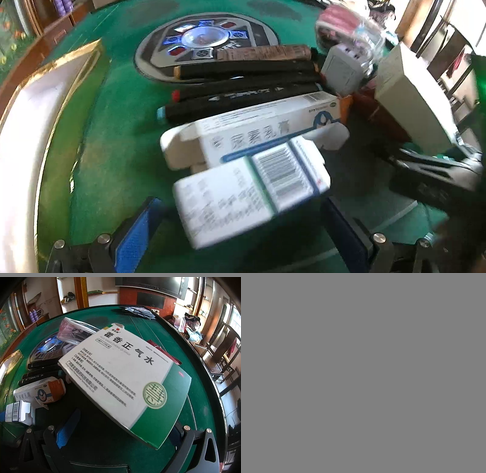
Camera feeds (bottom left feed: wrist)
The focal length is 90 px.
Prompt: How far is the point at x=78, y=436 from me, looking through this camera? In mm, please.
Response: The depth is 95 mm.

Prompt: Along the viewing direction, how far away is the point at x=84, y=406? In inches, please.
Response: Somewhere near 4.6 in.

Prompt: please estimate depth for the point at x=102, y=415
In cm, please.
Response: 11.1 cm from the camera.

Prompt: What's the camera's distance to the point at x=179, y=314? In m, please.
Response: It's about 1.081 m away.

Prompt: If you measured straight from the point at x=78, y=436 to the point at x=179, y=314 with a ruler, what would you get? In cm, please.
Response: About 199.7 cm.

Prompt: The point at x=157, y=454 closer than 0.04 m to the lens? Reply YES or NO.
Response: NO

